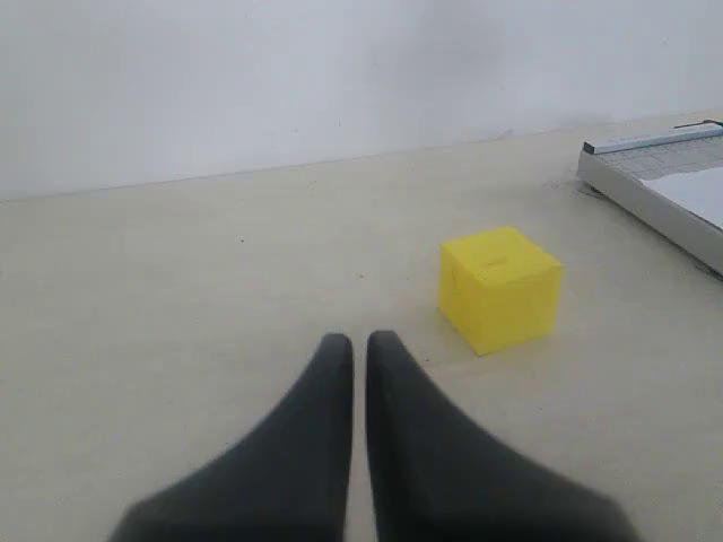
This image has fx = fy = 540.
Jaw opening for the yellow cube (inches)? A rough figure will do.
4 inches
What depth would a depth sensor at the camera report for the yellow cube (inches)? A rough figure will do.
14 inches
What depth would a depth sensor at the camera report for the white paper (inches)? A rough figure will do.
20 inches
